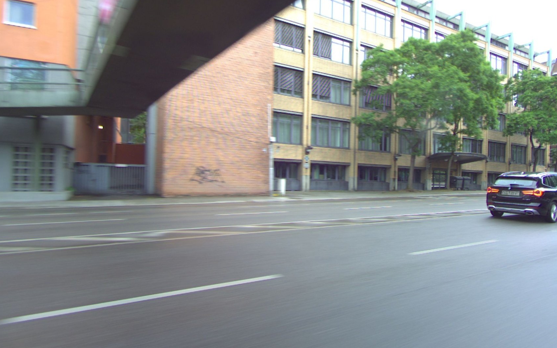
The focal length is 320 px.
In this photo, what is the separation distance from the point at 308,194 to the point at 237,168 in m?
5.41

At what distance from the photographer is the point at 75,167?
2085 centimetres

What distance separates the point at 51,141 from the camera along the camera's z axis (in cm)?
1784

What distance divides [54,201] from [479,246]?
1782 centimetres

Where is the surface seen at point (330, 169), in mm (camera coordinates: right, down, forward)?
(5336, -435, 33072)

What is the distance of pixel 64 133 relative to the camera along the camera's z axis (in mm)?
18538

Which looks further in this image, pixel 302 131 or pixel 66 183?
pixel 302 131

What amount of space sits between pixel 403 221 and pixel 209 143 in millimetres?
14448

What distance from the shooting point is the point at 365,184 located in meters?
34.6

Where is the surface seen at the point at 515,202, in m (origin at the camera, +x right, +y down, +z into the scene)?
(7.51, 0.88, 10.23)

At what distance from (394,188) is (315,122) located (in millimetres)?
9721

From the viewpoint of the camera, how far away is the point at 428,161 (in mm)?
38718

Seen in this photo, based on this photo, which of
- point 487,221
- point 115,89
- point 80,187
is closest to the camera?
point 487,221

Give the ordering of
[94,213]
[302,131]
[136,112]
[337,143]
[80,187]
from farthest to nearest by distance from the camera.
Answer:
[337,143], [302,131], [80,187], [136,112], [94,213]

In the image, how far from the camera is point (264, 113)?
22989 mm

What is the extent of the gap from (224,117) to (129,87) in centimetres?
909

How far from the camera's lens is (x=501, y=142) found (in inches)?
1861

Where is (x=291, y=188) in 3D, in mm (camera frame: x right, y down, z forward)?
(1135, 1276, 29265)

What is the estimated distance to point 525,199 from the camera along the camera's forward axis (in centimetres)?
1021

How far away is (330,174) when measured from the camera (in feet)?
109

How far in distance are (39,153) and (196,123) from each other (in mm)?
8526

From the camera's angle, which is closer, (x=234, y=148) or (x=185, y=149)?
(x=185, y=149)

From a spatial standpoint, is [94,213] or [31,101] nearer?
[94,213]
